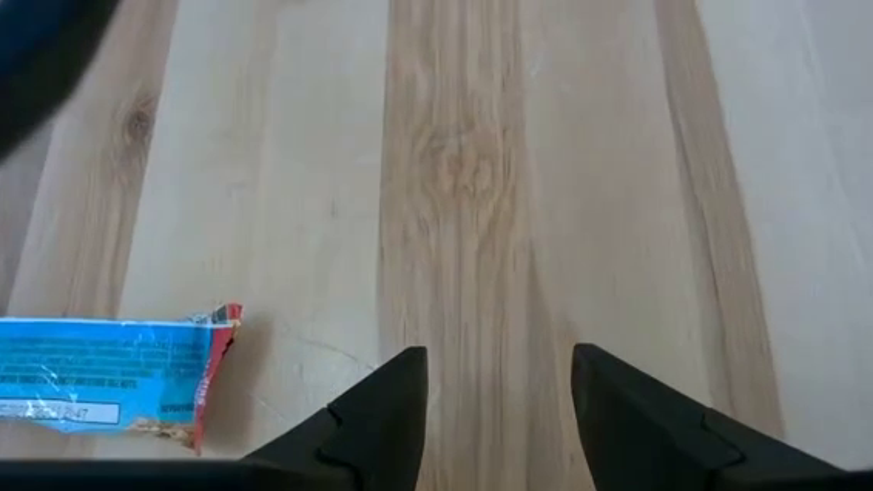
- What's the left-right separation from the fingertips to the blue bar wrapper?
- Laterally, the blue bar wrapper lies away from the gripper tips by 11.9 cm to the left.
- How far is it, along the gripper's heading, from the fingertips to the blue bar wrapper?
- The forward offset of the blue bar wrapper from the gripper's fingertips along the gripper's pointing direction is 2.6 cm.
